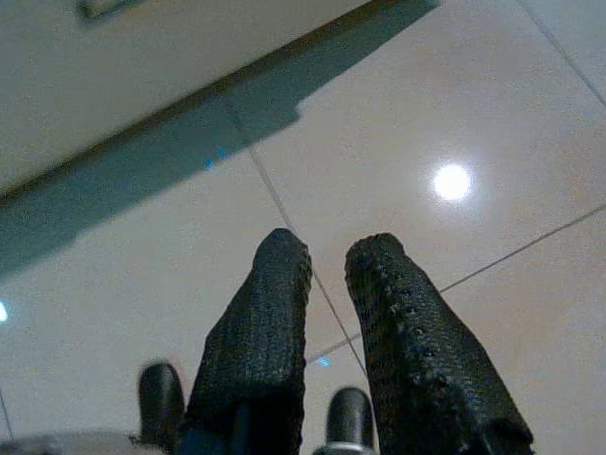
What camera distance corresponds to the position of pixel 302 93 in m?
0.75

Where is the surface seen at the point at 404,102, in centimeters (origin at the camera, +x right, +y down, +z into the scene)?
(18.7, -22.9, 73.2)

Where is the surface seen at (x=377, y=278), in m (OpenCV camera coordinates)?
(0.015, 0.010, 0.080)

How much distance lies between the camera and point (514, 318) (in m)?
0.65

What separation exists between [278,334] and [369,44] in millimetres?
804

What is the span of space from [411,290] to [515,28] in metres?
0.87

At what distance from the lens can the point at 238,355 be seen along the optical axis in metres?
0.06

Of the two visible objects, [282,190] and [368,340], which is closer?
[368,340]

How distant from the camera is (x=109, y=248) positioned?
71.8cm

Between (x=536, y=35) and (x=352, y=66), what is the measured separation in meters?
0.35

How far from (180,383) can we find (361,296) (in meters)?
0.64

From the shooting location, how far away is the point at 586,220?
2.204ft

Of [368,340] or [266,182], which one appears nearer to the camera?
[368,340]

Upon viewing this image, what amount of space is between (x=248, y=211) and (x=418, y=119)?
0.35m

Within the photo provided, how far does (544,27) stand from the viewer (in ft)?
2.45

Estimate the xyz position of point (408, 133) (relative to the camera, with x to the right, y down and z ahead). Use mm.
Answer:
(190, -169, 718)

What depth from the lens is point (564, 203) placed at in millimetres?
670

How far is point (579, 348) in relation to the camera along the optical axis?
64.0 cm

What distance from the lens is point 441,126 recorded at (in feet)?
2.35

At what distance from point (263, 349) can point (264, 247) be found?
1.33 inches
